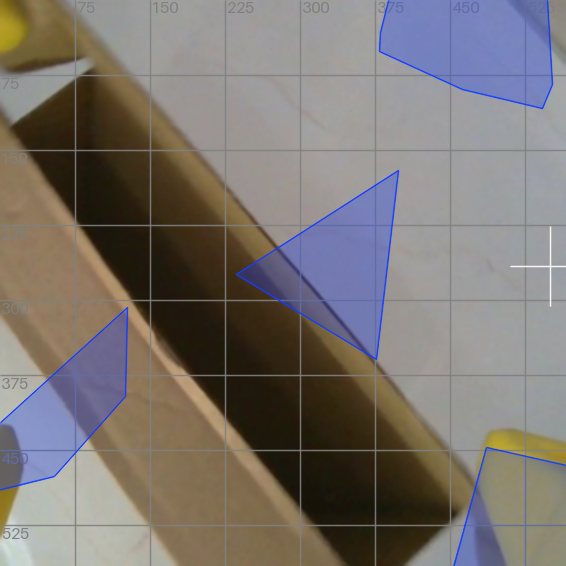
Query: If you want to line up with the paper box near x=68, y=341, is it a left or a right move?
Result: left
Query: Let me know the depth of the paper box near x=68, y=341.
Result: 7.1 inches
